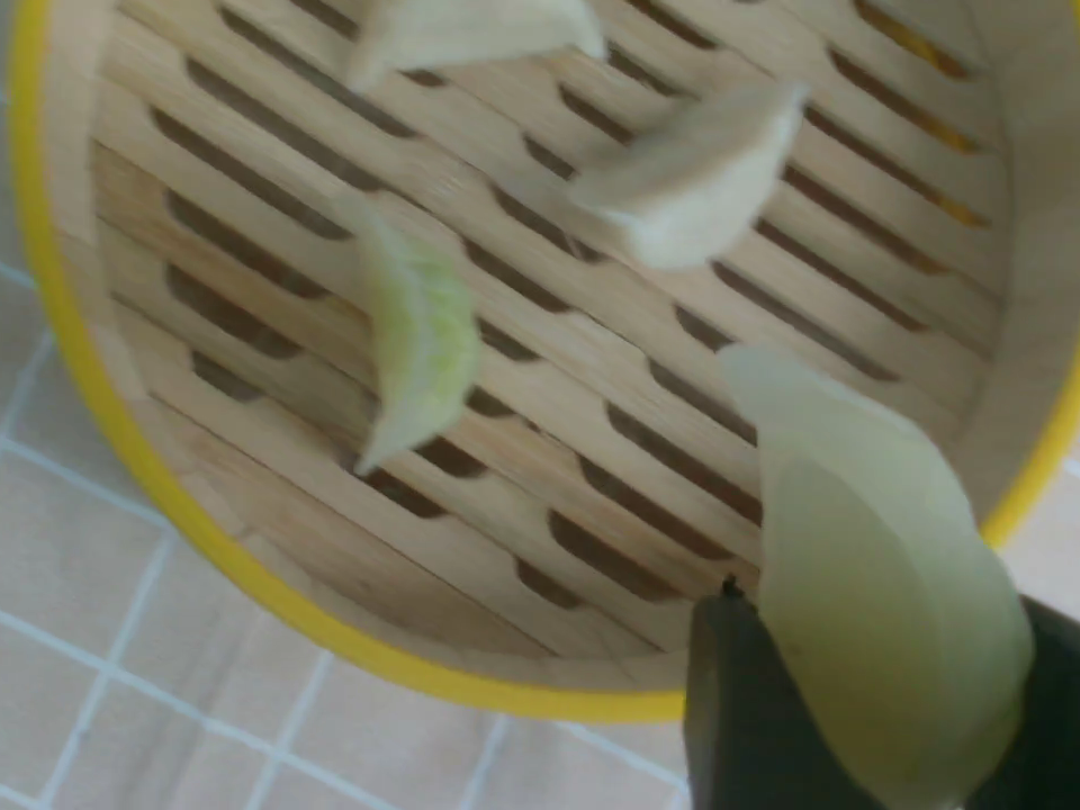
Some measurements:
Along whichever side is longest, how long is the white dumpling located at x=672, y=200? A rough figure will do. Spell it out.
two inches
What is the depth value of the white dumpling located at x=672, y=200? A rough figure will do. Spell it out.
eight inches
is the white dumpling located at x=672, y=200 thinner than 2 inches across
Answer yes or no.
yes
